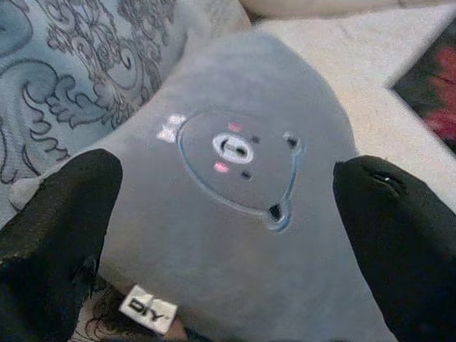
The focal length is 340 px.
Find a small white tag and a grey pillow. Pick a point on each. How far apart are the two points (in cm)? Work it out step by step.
Small white tag: pixel (147, 311), depth ≈ 18.1 cm
Grey pillow: pixel (247, 217), depth ≈ 19.7 cm
Gap in the image plane ≈ 7.2 cm
Depth gap = 19.7 − 18.1 = 1.6 cm
Distance = √(gap in the image plane² + depth gap²) = √(7.2² + 1.6²) = 7.4 cm
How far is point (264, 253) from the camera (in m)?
0.195
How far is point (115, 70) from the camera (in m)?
0.279
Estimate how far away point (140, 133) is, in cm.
21.2
